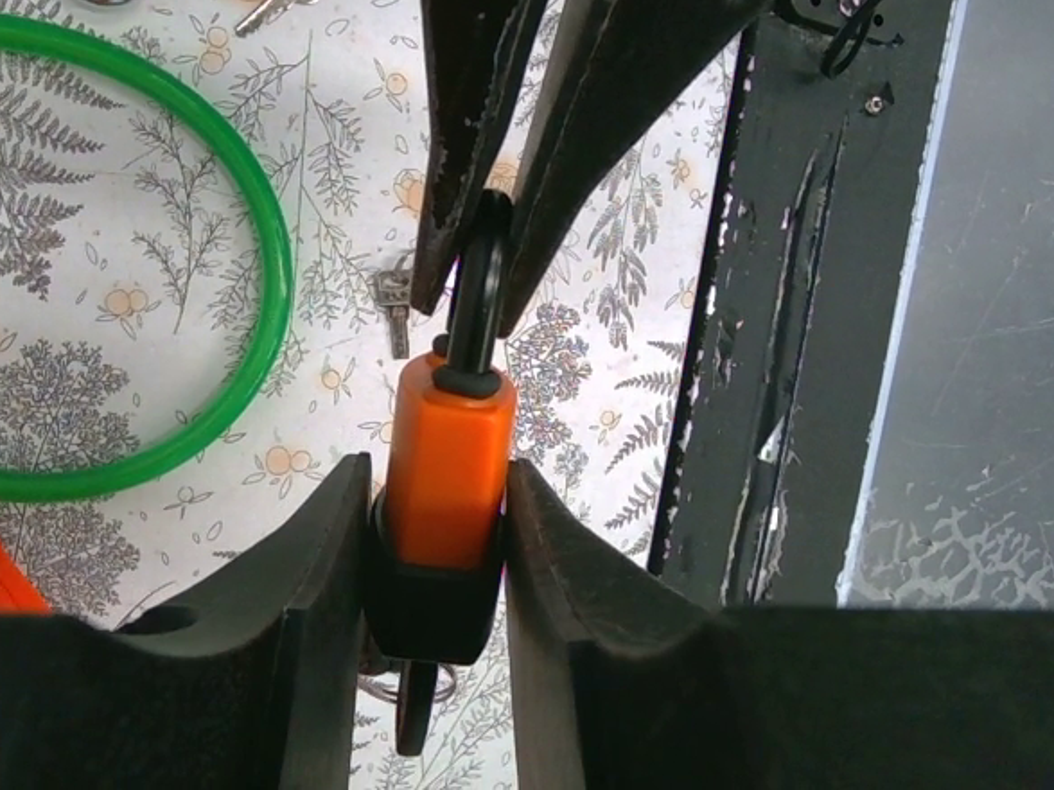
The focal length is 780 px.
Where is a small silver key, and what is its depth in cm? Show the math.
Pixel: (392, 282)
Edges: (392, 270), (392, 356)
Size in the image = 356 − 270 = 86 px
Actual size ≈ 3.9 cm
Distance = focal length × actual size ÷ size in the image = 780 × 3.9 ÷ 86 = 35.4 cm
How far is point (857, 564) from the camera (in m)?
0.445
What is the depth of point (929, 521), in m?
0.457
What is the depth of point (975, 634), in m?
0.034
